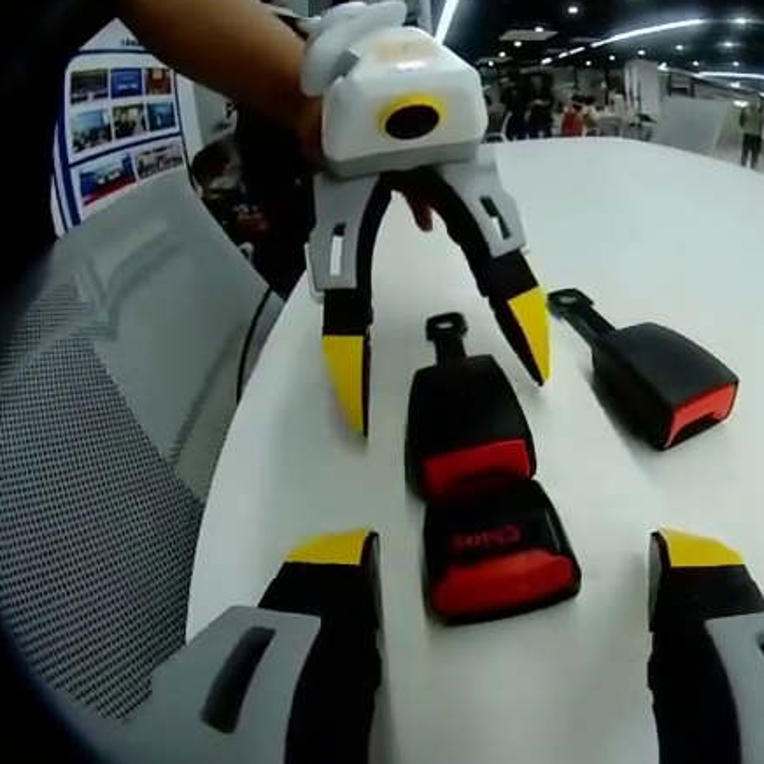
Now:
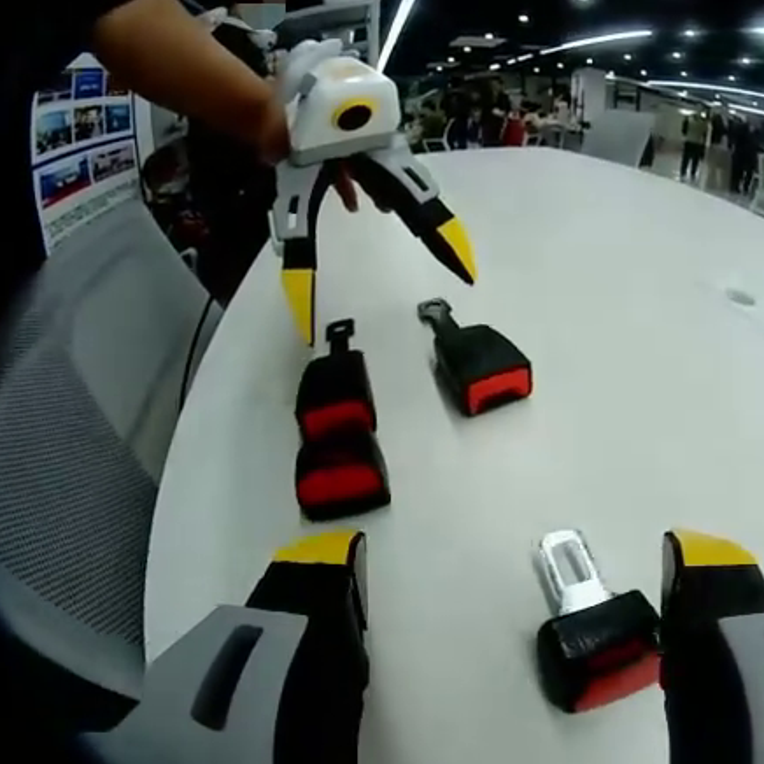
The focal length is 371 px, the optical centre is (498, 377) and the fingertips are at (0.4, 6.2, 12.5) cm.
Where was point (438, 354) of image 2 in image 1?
[599, 359]
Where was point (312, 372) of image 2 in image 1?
[419, 384]
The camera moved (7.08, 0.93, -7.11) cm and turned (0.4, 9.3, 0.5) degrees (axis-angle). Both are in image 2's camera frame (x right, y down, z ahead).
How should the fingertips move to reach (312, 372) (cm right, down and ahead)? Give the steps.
Same point in image 1: (419, 384)
Lens distortion: too large to triangulate
Depth ≈ 24.3 cm
Right of the camera ≈ -13.3 cm
Down from the camera ≈ -0.4 cm
From the fingertips = (right, down, depth) − fingertips = (-13.3, -0.4, 24.3) − (0.4, 6.2, 12.5) = (-13.7, -6.6, 11.8) cm
Would closing now pinch that exact spot? no
